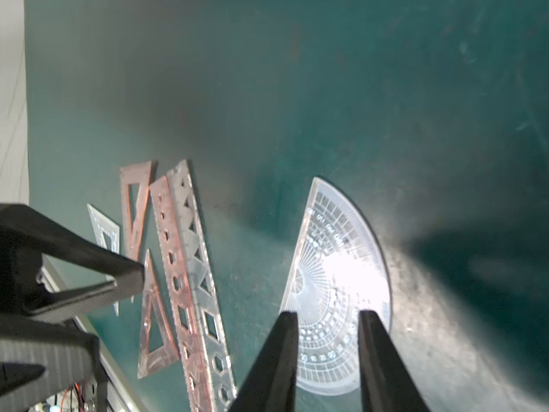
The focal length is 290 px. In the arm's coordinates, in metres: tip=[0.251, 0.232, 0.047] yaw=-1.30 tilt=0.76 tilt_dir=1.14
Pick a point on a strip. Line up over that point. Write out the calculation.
Strip: pixel (191, 339)
Going straight down, the gripper lands at: (375, 289)
Error right in the image ~ -0.147 m
Error up in the image ~ -0.069 m
Image right, in the arm's axes = (cos(yaw), sin(yaw)) = (cos(-1.30), sin(-1.30)) = (0.267, -0.964)
Image up, in the arm's axes = (-sin(yaw), cos(yaw)) = (0.964, 0.267)
Move = error right * image right + error up * image up = -0.147 * (0.267, -0.964) + (-0.069) * (0.964, 0.267) = (-0.106, 0.123) m
New position = tip + move = (0.251, 0.232) + (-0.106, 0.123) = (0.145, 0.355) m
Length of the move = sqrt((-0.106)**2 + 0.123**2) = 0.162 m
Already lined up (within 0.02 m)? 0.162 >= 0.02, so no
